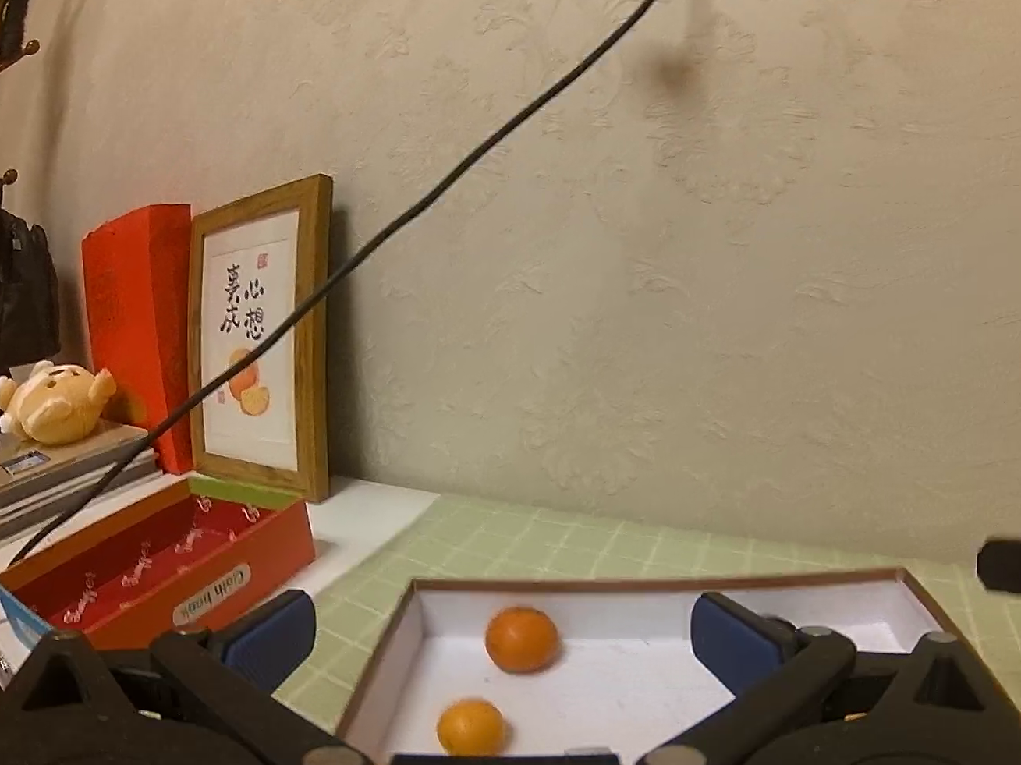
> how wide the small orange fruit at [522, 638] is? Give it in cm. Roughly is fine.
about 4 centimeters
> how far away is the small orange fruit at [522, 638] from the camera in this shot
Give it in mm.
about 324 millimeters
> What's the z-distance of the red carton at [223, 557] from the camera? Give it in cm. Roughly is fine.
about 38 centimeters
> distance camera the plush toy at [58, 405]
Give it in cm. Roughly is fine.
about 61 centimeters
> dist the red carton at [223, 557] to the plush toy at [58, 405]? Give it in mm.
about 485 millimeters
